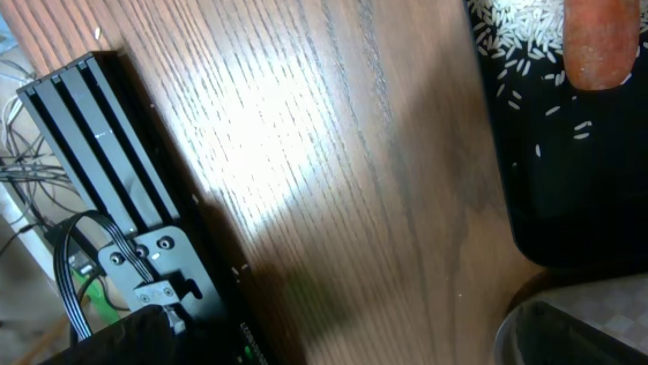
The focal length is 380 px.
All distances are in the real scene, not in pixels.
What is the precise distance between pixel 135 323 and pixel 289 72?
16.2 centimetres

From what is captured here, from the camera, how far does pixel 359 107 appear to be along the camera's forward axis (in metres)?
0.213

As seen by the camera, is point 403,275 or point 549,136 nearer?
point 549,136

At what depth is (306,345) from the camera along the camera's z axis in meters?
0.276

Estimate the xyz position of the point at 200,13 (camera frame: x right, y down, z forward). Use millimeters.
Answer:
(-69, -94, 213)

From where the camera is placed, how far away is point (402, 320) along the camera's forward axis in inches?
9.97

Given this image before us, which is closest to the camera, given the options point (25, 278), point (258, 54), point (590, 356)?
point (590, 356)

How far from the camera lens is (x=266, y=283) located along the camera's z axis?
0.264 meters

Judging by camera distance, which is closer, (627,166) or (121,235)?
(627,166)

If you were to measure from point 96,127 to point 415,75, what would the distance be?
188 millimetres

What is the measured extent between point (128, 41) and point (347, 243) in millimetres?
179

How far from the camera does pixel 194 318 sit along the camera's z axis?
248mm

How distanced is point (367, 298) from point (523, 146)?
0.137 metres

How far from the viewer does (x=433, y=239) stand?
9.05 inches

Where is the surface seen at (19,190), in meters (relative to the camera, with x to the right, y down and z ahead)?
(-1.003, 0.026, 1.269)

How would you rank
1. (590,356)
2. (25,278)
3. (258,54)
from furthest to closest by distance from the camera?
1. (25,278)
2. (258,54)
3. (590,356)

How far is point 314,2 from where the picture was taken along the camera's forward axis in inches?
7.87

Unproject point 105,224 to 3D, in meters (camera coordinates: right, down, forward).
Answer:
(-0.137, 0.027, 0.240)

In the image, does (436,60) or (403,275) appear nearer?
(436,60)

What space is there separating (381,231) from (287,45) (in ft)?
0.405

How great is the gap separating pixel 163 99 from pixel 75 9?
0.228 ft

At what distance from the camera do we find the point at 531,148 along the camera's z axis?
0.199 metres

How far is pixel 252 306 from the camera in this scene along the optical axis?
0.894 ft
